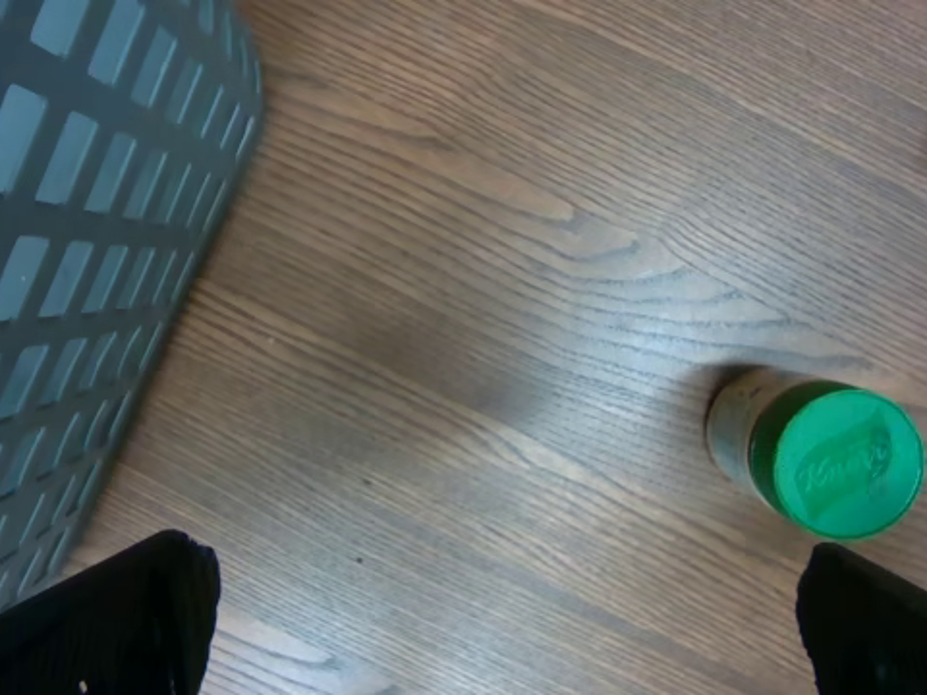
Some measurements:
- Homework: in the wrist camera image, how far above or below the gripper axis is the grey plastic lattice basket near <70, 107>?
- 5.7 cm up relative to the gripper axis.
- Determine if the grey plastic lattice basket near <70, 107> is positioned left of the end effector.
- Yep
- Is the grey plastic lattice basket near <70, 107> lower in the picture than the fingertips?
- Nope.
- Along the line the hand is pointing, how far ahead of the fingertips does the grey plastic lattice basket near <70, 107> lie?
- Roughly 10.7 cm.
